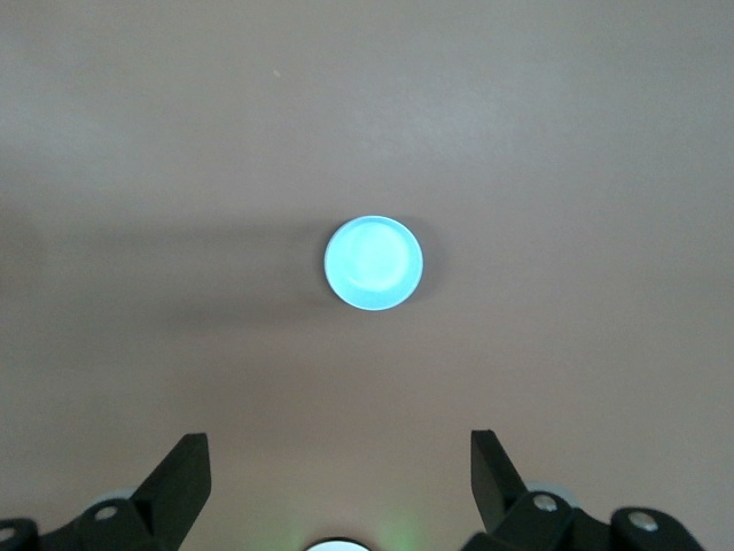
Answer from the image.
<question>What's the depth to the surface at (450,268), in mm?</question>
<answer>599mm.</answer>
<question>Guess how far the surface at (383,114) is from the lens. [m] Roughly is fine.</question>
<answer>0.55m.</answer>
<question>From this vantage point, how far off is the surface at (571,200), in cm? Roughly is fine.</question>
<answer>57cm.</answer>
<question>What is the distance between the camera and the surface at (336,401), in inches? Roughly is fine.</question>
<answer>26in.</answer>
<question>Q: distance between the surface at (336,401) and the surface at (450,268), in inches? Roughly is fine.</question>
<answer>10in.</answer>
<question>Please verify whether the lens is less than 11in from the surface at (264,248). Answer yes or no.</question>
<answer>No.</answer>
